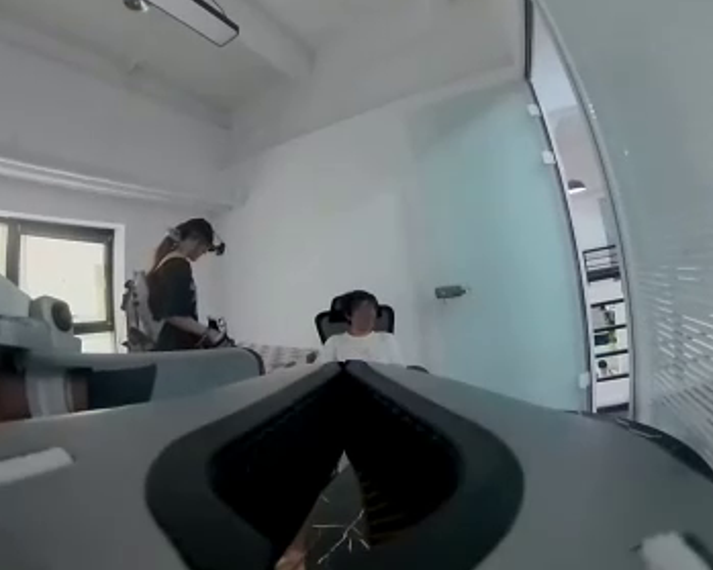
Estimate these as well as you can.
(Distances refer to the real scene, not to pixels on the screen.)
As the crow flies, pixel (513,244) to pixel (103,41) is 3.66m.
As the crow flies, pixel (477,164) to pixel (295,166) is 1.57m.
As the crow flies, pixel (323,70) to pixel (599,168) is 2.51m.
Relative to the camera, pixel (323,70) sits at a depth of 2.39m.
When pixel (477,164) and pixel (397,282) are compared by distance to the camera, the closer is pixel (477,164).
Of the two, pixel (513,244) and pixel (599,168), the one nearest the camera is pixel (599,168).
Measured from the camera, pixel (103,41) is 1.63m away.
